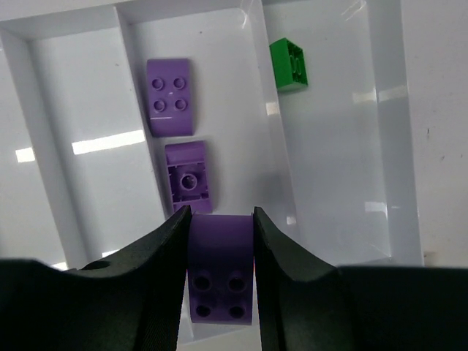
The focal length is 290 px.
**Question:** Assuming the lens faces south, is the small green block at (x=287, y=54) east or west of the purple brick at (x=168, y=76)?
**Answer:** west

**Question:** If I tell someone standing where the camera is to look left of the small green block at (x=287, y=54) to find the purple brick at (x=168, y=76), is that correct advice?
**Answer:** yes

